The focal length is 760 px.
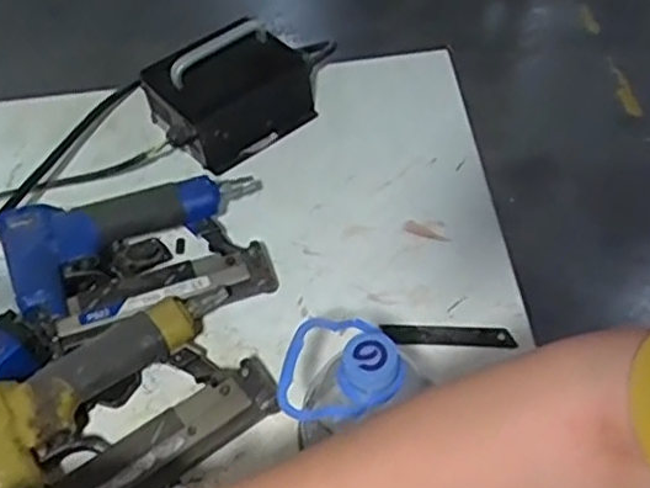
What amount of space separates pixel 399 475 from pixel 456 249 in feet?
1.065

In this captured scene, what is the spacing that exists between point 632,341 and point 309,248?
365mm

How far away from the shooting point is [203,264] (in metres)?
0.623

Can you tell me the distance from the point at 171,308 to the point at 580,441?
0.341 metres

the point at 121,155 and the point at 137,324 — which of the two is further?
the point at 121,155

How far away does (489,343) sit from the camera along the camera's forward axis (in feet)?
1.873

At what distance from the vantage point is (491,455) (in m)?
0.316

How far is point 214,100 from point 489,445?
46.9 cm

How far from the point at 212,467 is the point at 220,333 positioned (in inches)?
4.50

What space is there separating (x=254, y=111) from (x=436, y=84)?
18.7 cm

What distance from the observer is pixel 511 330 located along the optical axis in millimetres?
578

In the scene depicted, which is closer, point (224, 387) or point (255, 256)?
point (224, 387)

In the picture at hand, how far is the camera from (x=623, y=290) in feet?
5.299

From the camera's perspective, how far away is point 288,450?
1.730 ft

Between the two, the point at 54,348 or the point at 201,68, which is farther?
the point at 201,68

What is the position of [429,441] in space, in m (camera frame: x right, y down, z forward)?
(0.045, 0.085, 0.327)

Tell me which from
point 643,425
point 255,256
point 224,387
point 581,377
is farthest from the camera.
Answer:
point 255,256

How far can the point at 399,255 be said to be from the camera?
24.93 inches

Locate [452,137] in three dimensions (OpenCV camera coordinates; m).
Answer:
(0.120, -0.100, 0.716)

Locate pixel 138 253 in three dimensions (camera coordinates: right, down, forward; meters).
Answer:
(-0.159, 0.008, 0.653)

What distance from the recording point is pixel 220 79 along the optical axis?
70.8 centimetres

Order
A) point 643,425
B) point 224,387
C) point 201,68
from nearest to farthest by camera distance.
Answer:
point 643,425 → point 224,387 → point 201,68

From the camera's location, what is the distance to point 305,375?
0.565 m
